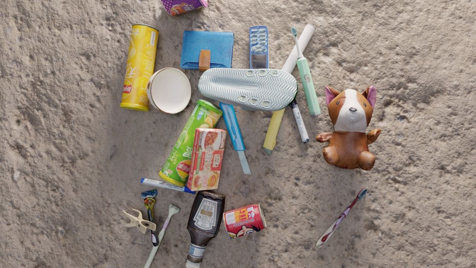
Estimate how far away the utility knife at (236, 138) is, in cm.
86.7
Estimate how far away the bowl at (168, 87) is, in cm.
85.9
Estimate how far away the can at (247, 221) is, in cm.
83.0
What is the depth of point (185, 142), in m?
0.815
